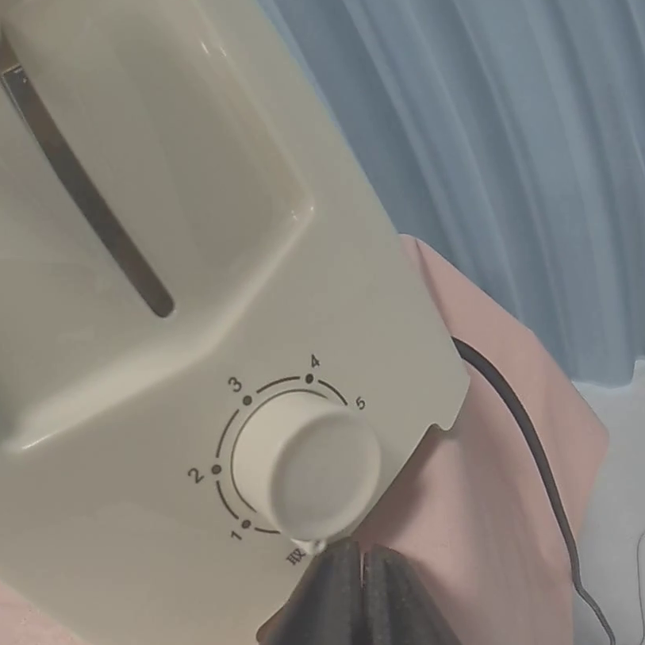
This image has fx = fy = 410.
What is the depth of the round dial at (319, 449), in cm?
8.1
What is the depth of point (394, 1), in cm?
58.6
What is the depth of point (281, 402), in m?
0.083
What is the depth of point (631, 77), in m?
0.608
